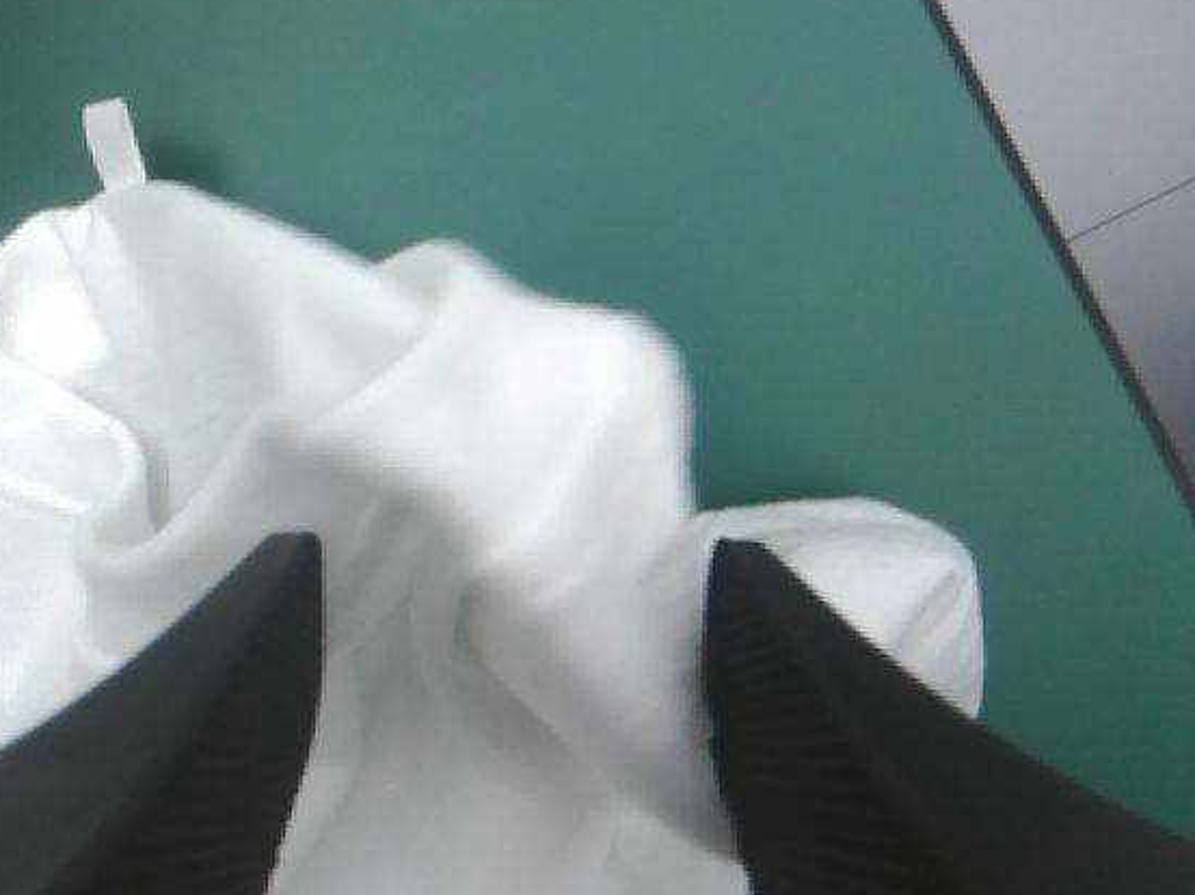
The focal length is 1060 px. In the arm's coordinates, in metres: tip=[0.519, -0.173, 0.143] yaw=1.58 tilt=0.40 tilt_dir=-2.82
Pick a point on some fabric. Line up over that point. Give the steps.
Fabric: at (1, 381)
Going straight down, the gripper lands at: (557, 516)
Gap right in the picture ≈ -0.090 m
Gap up in the picture ≈ 0.023 m
Picture right, in the arm's axes = (cos(yaw), sin(yaw)) = (cos(1.58), sin(1.58)) = (-0.009, 1.000)
Picture up, in the arm's axes = (-sin(yaw), cos(yaw)) = (-1.000, -0.009)
Move = gap right × picture right + gap up × picture up = -0.090 × (-0.009, 1.000) + 0.023 × (-1.000, -0.009) = (-0.022, -0.090) m
Goal = tip + move = (0.519, -0.173) + (-0.022, -0.090) = (0.497, -0.263) m
Distance to move = √((-0.022)² + (-0.090)²) = 0.093 m
Lined up to begin with (within 0.02 m)? 0.093 ≥ 0.02, so no
